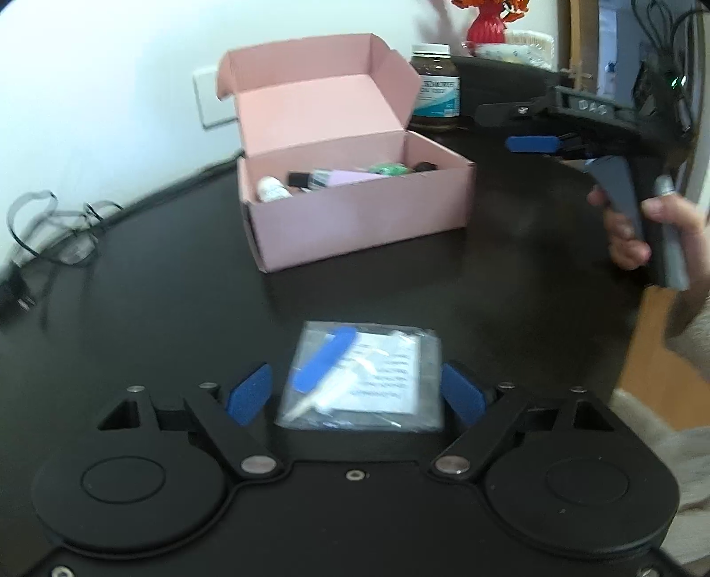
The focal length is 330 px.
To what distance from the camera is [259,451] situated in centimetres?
6.4

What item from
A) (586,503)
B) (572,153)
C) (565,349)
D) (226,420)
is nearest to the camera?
(586,503)

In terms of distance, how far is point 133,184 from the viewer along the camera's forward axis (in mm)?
412

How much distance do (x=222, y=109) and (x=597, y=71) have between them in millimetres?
1979

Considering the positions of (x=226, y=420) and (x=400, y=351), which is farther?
(x=400, y=351)

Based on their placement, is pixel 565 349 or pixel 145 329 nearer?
pixel 565 349

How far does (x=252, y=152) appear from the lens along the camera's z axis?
0.955 ft

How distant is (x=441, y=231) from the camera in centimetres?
26.8

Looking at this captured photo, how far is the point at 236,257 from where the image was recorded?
0.261m

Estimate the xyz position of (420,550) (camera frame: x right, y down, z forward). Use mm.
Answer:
(10, 40, 39)

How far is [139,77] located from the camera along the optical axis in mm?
335

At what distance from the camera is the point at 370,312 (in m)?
0.202

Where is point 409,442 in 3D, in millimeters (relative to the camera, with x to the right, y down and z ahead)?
(24, 68, 135)

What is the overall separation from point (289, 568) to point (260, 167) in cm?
31.9

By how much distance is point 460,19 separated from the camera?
2.125 ft

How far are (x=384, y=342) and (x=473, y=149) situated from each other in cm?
41.4

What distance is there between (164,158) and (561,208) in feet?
1.812

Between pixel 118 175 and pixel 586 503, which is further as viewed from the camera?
pixel 118 175

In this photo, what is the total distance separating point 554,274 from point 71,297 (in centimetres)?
43.0

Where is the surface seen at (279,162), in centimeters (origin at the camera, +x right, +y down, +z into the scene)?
(-7.4, -12.4, 30.3)

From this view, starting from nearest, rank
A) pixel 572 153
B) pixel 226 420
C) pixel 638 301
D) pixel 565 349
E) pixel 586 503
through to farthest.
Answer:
pixel 586 503, pixel 226 420, pixel 565 349, pixel 638 301, pixel 572 153

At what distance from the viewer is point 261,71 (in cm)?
31.3

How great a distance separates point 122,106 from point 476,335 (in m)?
0.533
